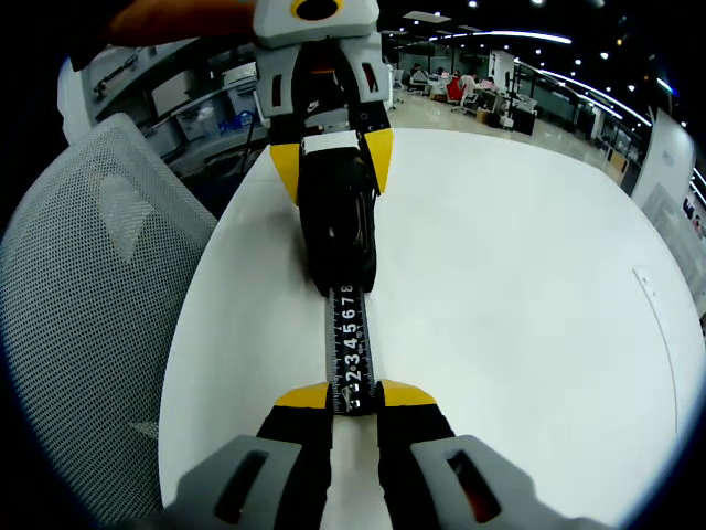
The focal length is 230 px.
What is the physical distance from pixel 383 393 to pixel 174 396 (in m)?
0.15

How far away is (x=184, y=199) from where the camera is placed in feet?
0.67

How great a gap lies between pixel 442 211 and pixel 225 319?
0.23 meters

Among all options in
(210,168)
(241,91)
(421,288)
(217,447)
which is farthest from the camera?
(210,168)

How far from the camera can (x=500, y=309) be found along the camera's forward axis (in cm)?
15.0

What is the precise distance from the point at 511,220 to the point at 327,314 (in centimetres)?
22.3

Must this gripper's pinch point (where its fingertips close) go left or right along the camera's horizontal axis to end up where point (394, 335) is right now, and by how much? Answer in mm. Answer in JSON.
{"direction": "right", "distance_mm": 20}

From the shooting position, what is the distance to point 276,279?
18.1 cm

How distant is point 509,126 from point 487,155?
4.25 metres

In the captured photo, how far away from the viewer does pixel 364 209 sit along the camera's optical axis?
0.13 metres

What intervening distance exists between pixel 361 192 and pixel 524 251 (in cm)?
17.5

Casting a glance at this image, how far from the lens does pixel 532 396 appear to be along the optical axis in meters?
0.10

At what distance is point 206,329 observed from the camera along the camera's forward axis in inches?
6.01

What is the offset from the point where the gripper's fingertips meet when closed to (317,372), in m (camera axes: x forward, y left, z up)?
(0.006, 0.028, 0.001)

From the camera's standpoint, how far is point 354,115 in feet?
0.43

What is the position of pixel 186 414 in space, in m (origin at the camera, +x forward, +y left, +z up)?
(0.107, 0.118, -0.098)

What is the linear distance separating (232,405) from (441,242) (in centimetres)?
20.9

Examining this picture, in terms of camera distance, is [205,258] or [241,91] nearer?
[205,258]

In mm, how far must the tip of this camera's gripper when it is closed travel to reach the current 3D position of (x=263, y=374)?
64

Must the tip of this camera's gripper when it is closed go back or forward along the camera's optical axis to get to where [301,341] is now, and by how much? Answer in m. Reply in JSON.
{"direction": "forward", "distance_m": 0.020}

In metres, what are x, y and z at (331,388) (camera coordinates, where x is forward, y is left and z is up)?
(0.099, 0.012, -0.053)

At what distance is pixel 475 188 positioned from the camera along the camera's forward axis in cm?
26.2

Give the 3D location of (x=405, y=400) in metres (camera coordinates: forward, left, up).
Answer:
(0.084, -0.020, -0.052)

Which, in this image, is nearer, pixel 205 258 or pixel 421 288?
pixel 421 288

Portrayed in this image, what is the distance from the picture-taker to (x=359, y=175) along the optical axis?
127 mm

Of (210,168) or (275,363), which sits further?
(210,168)

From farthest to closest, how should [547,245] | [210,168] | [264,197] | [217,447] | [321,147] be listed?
[210,168] > [321,147] > [264,197] > [547,245] > [217,447]
